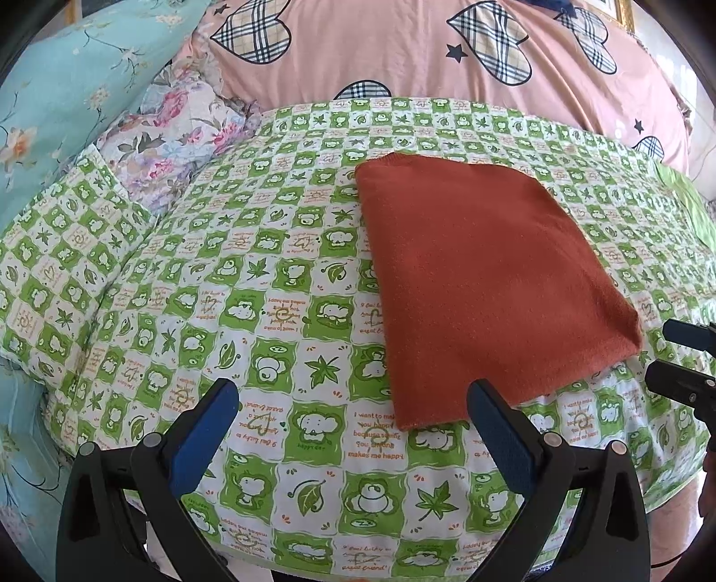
more distant: point (232,372) or point (306,140):
point (306,140)
Euclidean point (559,395)–point (528,264):
11.1 cm
point (559,395) depth value:
16.2 cm
point (284,474) range from camera:
15.3 cm
